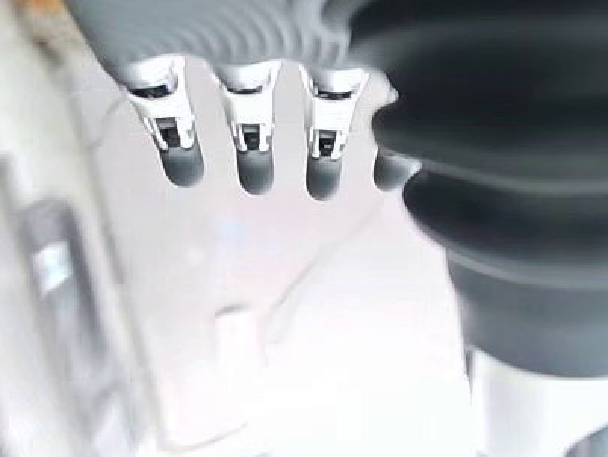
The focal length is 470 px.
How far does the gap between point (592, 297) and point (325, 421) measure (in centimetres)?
98.3

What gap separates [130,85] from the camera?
4.49 inches

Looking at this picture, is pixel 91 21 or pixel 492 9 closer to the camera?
pixel 492 9

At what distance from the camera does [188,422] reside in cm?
84.4

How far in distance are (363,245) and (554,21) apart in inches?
36.14

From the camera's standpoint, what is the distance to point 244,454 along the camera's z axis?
88.5cm

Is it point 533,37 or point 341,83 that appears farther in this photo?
point 341,83

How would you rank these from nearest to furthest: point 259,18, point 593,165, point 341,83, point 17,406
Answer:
1. point 593,165
2. point 259,18
3. point 341,83
4. point 17,406

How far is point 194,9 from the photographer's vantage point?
7.1 centimetres

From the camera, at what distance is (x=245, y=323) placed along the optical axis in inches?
34.62

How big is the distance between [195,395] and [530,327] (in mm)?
881

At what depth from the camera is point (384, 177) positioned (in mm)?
183

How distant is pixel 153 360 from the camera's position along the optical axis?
32.29 inches

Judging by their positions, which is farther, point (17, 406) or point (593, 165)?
point (17, 406)

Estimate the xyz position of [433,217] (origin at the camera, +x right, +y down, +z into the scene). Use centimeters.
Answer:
(1.6, -0.1, 5.9)

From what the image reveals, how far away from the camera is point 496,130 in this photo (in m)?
0.047

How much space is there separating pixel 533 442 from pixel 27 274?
28.9 cm

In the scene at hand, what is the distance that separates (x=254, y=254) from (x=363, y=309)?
25.9 centimetres

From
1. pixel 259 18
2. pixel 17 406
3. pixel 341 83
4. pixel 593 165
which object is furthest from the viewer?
pixel 17 406

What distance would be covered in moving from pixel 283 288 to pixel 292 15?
85.1 cm

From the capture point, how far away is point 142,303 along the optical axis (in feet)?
2.669

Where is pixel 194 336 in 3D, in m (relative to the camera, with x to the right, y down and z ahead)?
(-0.202, 0.199, 0.846)

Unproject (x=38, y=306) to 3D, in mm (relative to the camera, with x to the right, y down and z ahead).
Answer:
(-159, 48, 287)
